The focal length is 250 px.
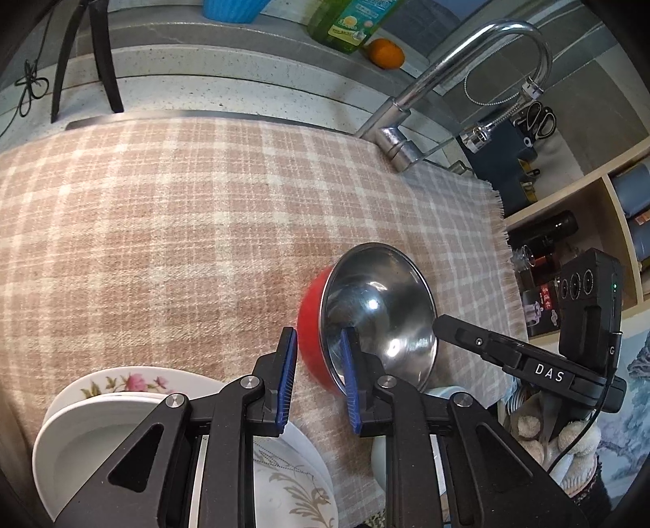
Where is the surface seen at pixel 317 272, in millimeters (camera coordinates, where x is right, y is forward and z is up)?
(-3, 200, -2)

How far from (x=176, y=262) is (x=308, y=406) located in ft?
0.452

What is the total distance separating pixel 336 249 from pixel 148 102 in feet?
0.959

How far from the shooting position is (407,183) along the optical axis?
0.319 meters

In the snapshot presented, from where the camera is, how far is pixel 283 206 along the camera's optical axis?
0.205 m

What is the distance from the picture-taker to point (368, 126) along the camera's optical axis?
292 mm

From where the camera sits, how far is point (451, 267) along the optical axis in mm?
313

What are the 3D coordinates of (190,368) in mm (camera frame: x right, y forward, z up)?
(-82, 134, -62)

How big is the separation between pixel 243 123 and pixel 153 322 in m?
0.207

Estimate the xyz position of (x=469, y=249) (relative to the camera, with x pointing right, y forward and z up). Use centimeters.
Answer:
(24.9, 36.2, 3.4)

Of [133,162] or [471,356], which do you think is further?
[471,356]

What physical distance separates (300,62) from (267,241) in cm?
30.6

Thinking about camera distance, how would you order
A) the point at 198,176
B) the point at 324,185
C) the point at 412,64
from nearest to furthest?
the point at 198,176, the point at 324,185, the point at 412,64

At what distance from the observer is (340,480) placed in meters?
0.152

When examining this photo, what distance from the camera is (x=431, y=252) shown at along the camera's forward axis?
0.968 ft

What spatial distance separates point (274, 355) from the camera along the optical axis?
0.317 ft

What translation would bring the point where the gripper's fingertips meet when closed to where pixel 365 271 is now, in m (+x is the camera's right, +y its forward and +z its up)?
(0.032, 0.045, 0.033)

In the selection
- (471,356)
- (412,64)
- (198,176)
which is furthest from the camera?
(412,64)

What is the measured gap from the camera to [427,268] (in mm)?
280

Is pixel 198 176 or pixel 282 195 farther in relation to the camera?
pixel 282 195

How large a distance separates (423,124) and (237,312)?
21.90 inches

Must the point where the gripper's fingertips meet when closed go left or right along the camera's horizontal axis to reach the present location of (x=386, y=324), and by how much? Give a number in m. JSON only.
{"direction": "right", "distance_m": 0.052}

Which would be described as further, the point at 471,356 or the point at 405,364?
the point at 471,356

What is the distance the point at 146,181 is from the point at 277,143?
0.134 metres

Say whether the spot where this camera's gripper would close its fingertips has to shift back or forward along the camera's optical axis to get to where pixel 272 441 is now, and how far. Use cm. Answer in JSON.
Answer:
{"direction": "back", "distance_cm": 3.1}

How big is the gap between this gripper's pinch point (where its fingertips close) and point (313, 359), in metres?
0.015

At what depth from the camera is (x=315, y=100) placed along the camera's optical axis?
1.119ft
